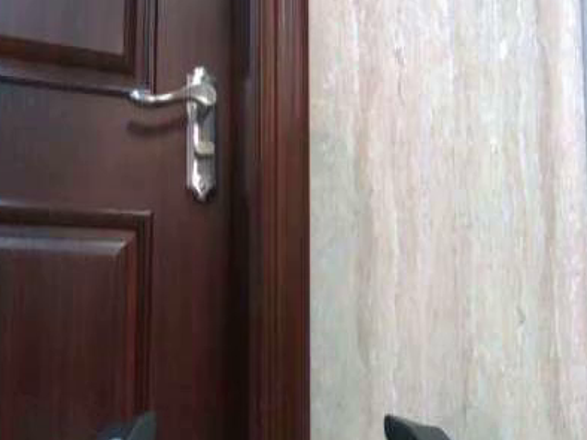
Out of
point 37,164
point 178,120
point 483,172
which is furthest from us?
point 483,172

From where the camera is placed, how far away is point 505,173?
776 mm

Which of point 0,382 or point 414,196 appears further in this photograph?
point 414,196

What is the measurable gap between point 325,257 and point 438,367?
203mm

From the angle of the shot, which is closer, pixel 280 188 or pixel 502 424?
pixel 280 188

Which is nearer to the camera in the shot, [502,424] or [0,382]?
[0,382]

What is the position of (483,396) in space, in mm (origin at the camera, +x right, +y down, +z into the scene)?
(271, 189, 708)

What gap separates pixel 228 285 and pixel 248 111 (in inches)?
7.24

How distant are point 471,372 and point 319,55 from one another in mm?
396

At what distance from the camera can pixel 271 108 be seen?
0.63 meters

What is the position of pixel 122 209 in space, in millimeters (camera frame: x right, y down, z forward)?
(-234, -11, 650)

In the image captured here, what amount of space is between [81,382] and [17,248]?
154 millimetres

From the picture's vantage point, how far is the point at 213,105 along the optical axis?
705 mm

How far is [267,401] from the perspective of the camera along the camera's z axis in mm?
581

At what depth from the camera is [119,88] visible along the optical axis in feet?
2.20

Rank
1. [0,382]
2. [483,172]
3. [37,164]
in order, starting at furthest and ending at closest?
[483,172] > [37,164] > [0,382]

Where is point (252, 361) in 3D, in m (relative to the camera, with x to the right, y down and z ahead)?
(-0.051, 0.133, 0.599)

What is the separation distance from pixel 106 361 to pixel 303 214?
0.978ft

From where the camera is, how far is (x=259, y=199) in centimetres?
61.9

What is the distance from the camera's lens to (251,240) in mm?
625

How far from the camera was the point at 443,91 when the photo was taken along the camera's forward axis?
2.466ft

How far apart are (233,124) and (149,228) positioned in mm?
164

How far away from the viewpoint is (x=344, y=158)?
2.216ft
